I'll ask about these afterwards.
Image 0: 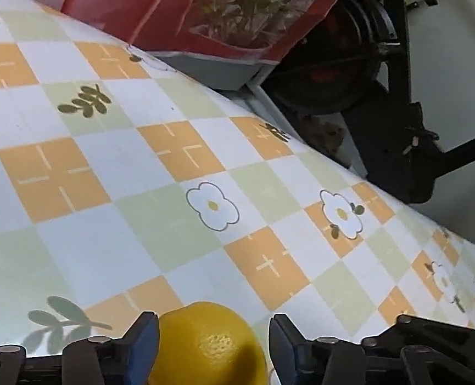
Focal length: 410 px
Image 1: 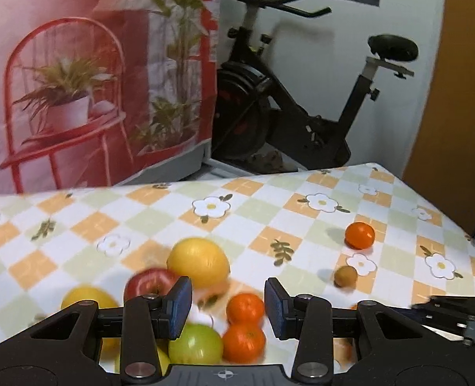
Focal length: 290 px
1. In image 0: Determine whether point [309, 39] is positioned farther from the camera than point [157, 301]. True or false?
True
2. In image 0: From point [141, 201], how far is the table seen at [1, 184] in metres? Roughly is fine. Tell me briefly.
Close to 0.09 m.
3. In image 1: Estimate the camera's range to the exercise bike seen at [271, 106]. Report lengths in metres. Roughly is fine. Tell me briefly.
1.34 m, roughly.
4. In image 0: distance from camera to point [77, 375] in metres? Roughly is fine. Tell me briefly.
About 0.08 m.
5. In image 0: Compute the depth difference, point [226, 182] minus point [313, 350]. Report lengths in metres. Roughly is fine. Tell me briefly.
Roughly 0.20 m farther from the camera.
